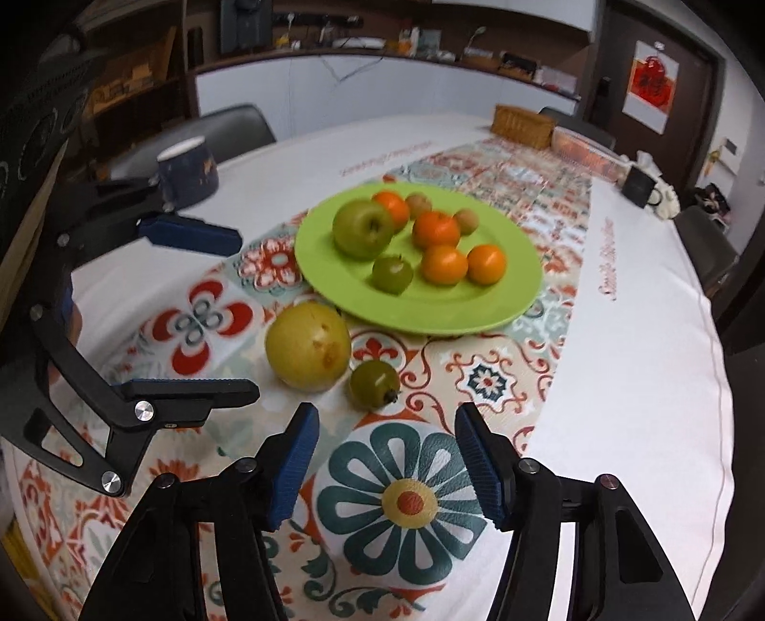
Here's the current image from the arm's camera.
<question>Does the small green tomato at pixel x=374, y=383 surpass 6 cm in width?</question>
<answer>nope</answer>
<question>I'm wondering how far the small green tomato at pixel x=374, y=383 is from the patterned runner at pixel x=411, y=502.</question>
<answer>approx. 6.7 cm</answer>
<question>Report the point-to-point distance between the green plate at pixel x=521, y=286 and the green apple at pixel x=362, y=228.</question>
<answer>approx. 13.2 cm</answer>
<question>depth of the green apple at pixel x=362, y=228</question>
<answer>approx. 21.2 cm</answer>
<question>Which is the more faraway one, the tabletop at pixel x=636, y=296 or the green plate at pixel x=521, y=286?</question>
<answer>the tabletop</answer>
